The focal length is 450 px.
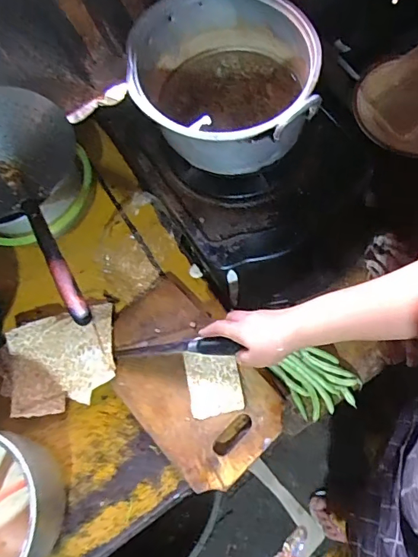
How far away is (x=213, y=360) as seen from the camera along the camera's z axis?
62.1 centimetres

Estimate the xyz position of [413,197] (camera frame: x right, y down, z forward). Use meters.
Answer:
(0.320, -0.127, 0.655)

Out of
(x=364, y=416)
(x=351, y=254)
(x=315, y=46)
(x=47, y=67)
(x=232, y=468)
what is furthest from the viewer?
(x=364, y=416)

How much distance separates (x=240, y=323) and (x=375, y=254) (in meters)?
0.266

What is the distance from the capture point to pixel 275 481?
1.177 metres

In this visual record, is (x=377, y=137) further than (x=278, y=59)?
Yes

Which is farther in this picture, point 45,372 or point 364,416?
point 364,416

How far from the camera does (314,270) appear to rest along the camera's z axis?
0.635 meters

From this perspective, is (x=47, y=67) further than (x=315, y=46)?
Yes

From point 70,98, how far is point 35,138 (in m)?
0.146

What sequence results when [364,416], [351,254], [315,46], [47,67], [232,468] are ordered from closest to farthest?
[315,46], [232,468], [351,254], [47,67], [364,416]

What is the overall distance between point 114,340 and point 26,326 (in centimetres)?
13.0

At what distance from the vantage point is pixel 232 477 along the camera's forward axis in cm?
58.0

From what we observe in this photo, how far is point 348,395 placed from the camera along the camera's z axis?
2.033 ft

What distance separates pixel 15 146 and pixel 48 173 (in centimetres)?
5.9

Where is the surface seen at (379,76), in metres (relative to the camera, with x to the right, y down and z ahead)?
(0.287, -0.341, 0.703)

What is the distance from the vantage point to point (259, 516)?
1156 mm

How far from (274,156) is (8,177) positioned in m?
0.417

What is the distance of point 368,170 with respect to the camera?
0.667 meters

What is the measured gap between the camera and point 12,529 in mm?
615

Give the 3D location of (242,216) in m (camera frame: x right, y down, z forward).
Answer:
(0.051, -0.091, 0.643)

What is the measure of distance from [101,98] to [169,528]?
82.4 centimetres

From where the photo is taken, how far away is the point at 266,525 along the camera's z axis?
1.151 metres
